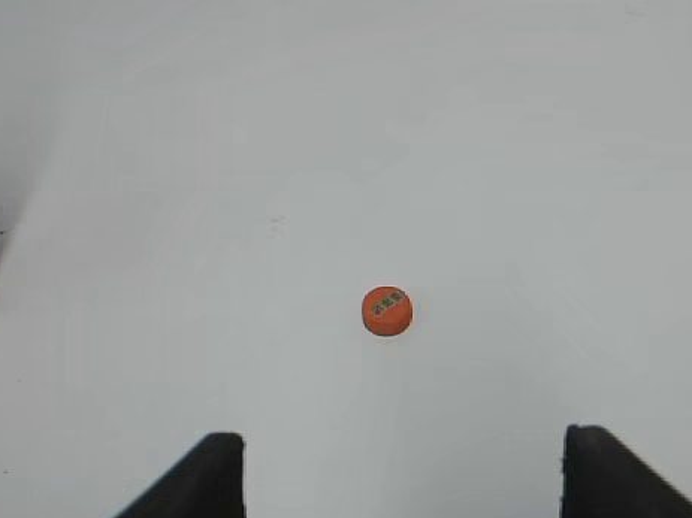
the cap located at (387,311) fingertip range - 28.9 cm
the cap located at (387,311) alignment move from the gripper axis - left by 0.5 cm, then down by 8.5 cm
